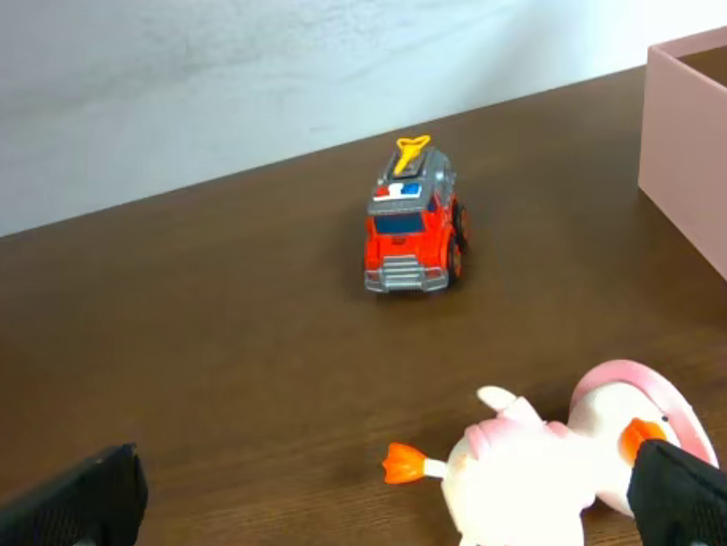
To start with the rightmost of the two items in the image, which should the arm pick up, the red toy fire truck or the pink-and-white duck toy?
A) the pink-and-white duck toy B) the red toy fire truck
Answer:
A)
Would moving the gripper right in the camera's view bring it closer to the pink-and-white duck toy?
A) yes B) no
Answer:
A)
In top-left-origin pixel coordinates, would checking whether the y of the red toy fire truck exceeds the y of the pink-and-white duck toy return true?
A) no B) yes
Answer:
A)
